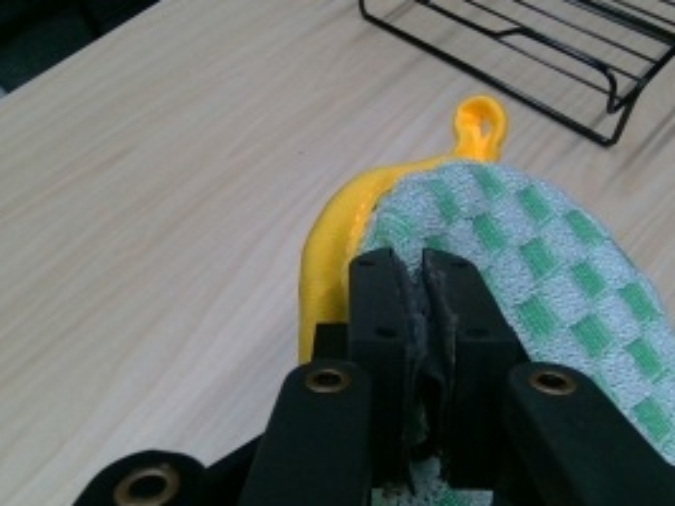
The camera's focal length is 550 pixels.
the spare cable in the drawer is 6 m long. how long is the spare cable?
the spare cable is 6 m long.
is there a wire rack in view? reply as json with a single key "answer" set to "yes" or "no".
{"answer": "yes"}
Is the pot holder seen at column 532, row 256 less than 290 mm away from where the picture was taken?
Yes
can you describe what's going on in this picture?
a black gripper is positioned over a padded item with a green and pale checked surface, yellow fabric along one side and a yellow loop at the end. it lies on a light wood-grain tabletop, with part of a black wire rack at the top right.
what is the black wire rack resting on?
the black wire rack is resting on a light wood-look table.
